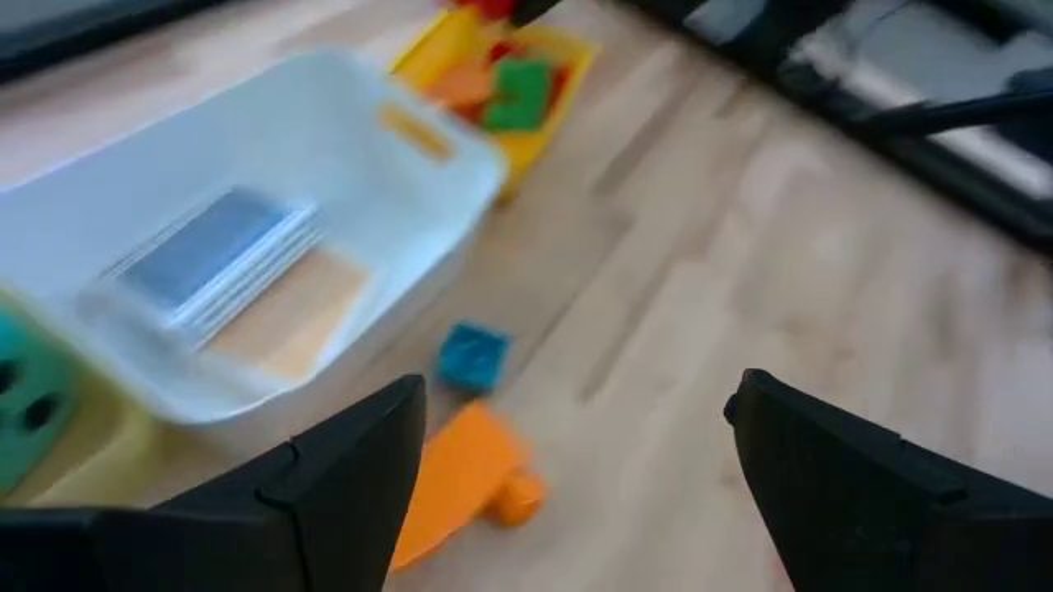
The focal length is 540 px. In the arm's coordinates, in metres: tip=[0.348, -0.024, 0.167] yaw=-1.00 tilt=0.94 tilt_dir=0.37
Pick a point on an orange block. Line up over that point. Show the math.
Orange block: pixel (477, 479)
Going straight down, the gripper lands at: (464, 525)
Error right in the picture ≈ 0.005 m
Error up in the picture ≈ 0.021 m
Picture right, in the arm's axes = (cos(yaw), sin(yaw)) = (cos(-1.00), sin(-1.00)) = (0.540, -0.841)
Picture up, in the arm's axes = (-sin(yaw), cos(yaw)) = (0.841, 0.540)
Move = error right · picture right + error up · picture up = 0.005 · (0.540, -0.841) + 0.021 · (0.841, 0.540) = (0.020, 0.007) m
New position = tip + move = (0.348, -0.024) + (0.020, 0.007) = (0.368, -0.017) m
Distance to move = √(0.020² + 0.007²) = 0.021 m
Lined up before moving (within 0.02 m)? 0.021 ≥ 0.02, so no
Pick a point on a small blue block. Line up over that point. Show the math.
Small blue block: pixel (473, 351)
Going straight down, the gripper lands at: (464, 525)
Error right in the picture ≈ 0.000 m
Error up in the picture ≈ 0.091 m
Picture right, in the arm's axes = (cos(yaw), sin(yaw)) = (cos(-1.00), sin(-1.00)) = (0.540, -0.841)
Picture up, in the arm's axes = (-sin(yaw), cos(yaw)) = (0.841, 0.540)
Move = error right · picture right + error up · picture up = 0.000 · (0.540, -0.841) + 0.091 · (0.841, 0.540) = (0.077, 0.049) m
New position = tip + move = (0.348, -0.024) + (0.077, 0.049) = (0.425, 0.025) m
Distance to move = √(0.077² + 0.049²) = 0.091 m
Lined up before moving (within 0.02 m)? 0.091 ≥ 0.02, so no
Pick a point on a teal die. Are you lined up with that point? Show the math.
Teal die: pixel (38, 400)
Going straight down, the gripper lands at: (464, 525)
Error right in the picture ≈ -0.177 m
Error up in the picture ≈ 0.039 m
Picture right, in the arm's axes = (cos(yaw), sin(yaw)) = (cos(-1.00), sin(-1.00)) = (0.540, -0.841)
Picture up, in the arm's axes = (-sin(yaw), cos(yaw)) = (0.841, 0.540)
Move = error right · picture right + error up · picture up = -0.177 · (0.540, -0.841) + 0.039 · (0.841, 0.540) = (-0.063, 0.170) m
New position = tip + move = (0.348, -0.024) + (-0.063, 0.170) = (0.285, 0.146) m
Distance to move = √((-0.063)² + 0.170²) = 0.181 m
Lined up (within 0.02 m)? 0.181 ≥ 0.02, so no
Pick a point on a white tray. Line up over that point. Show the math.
White tray: pixel (287, 137)
Going straight down, the gripper lands at: (464, 525)
Error right in the picture ≈ -0.122 m
Error up in the picture ≈ 0.213 m
Picture right, in the arm's axes = (cos(yaw), sin(yaw)) = (cos(-1.00), sin(-1.00)) = (0.540, -0.841)
Picture up, in the arm's axes = (-sin(yaw), cos(yaw)) = (0.841, 0.540)
Move = error right · picture right + error up · picture up = -0.122 · (0.540, -0.841) + 0.213 · (0.841, 0.540) = (0.113, 0.218) m
New position = tip + move = (0.348, -0.024) + (0.113, 0.218) = (0.461, 0.194) m
Distance to move = √(0.113² + 0.218²) = 0.246 m
Lined up before moving (within 0.02 m)? 0.246 ≥ 0.02, so no
